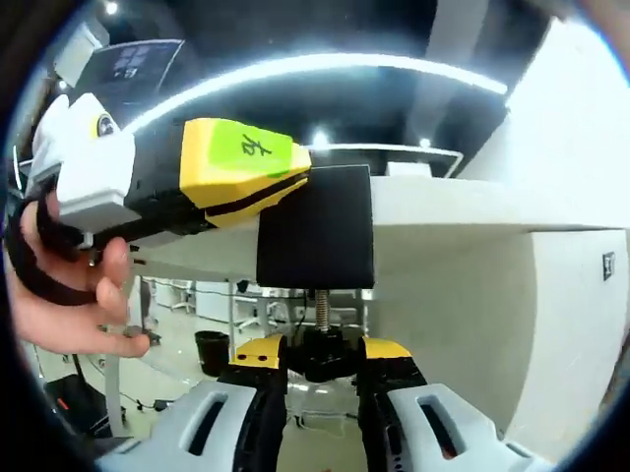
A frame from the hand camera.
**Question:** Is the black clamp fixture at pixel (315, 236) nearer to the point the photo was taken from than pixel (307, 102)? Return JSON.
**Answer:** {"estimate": true}

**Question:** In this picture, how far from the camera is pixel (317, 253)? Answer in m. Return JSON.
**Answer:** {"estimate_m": 0.081}

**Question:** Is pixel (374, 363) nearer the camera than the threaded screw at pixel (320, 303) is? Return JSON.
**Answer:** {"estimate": true}

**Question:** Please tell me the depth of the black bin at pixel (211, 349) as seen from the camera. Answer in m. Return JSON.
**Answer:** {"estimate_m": 1.012}

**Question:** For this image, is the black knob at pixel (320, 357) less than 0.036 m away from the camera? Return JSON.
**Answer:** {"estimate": false}

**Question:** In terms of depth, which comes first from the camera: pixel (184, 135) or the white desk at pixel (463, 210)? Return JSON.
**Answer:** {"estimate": "pixel (184, 135)"}

